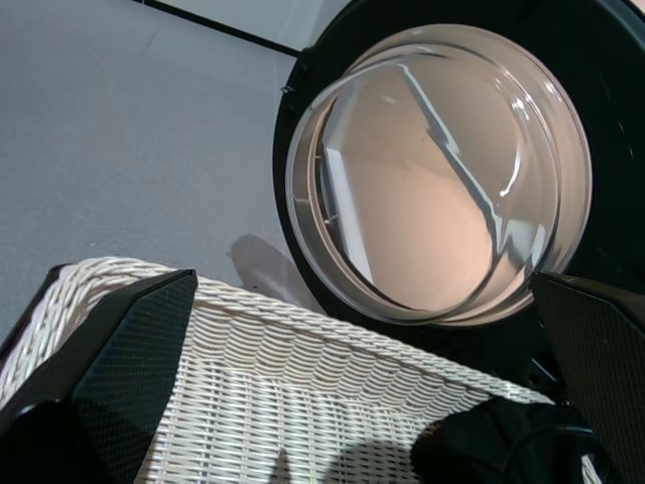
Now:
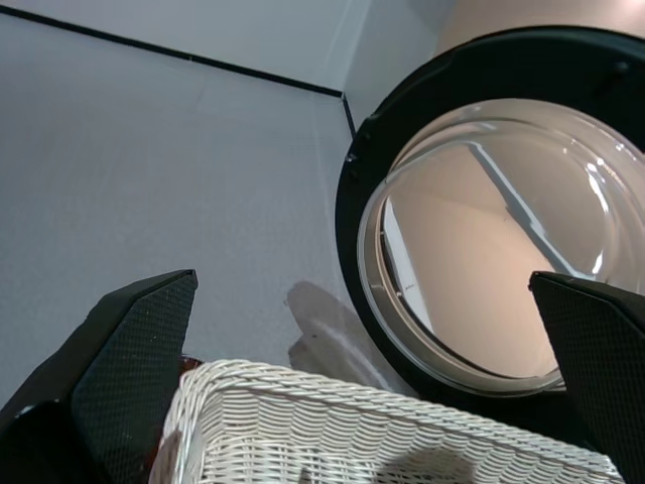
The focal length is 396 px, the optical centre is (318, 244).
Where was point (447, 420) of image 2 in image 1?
[354, 338]
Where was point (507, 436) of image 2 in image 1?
[413, 356]
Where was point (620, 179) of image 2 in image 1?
[535, 104]
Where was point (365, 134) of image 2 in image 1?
[302, 65]
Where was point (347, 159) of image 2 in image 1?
[284, 91]
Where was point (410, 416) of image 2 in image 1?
[315, 332]
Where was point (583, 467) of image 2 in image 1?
[484, 390]
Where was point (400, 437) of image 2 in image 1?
[305, 353]
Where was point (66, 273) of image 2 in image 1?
out of view
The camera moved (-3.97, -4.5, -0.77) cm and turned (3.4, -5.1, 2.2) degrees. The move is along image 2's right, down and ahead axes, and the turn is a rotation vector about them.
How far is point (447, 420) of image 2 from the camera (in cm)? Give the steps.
In image 1: (354, 338)
Lens distortion: small
With the camera's turn undone = (354, 338) rotated by (-3.4, 5.1, -2.2) degrees = (395, 362)
Disparity in y = 362 - 420 = -58 px
Pixels from centre = 362 - 244 = 118 px
Depth = (focal length * move down - pixels from centre * move ahead) / disparity = (396 * (-4.5) - 118 * (-0.77)) / (-58) = (-1782 - (-90.86)) / (-58) = -1691.14 / (-58) = 29.2 cm
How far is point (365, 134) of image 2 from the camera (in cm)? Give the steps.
In image 1: (302, 65)
Lens distortion: small
With the camera's turn undone = (302, 65) rotated by (-3.4, 5.1, -2.2) degrees = (331, 93)
Disparity in y = 93 - 134 = -41 px
Pixels from centre = 93 - 244 = -151 px
Depth = (focal length * move down - pixels from centre * move ahead) / disparity = (396 * (-4.5) - (-151) * (-0.77)) / (-41) = (-1782 - 116.27) / (-41) = -1898.27 / (-41) = 46.3 cm
